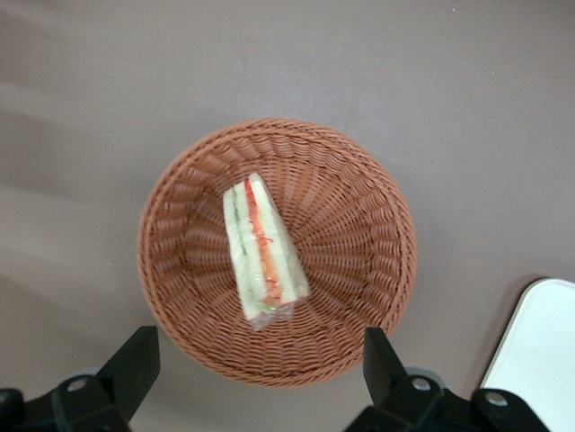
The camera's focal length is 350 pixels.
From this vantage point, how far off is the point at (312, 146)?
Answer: 35.2 cm
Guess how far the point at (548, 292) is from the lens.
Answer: 41.6 cm
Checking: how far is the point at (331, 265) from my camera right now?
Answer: 40.8 cm
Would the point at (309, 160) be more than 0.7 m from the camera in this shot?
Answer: No
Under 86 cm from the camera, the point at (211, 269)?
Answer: Yes
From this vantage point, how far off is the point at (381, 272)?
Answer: 39.4 cm
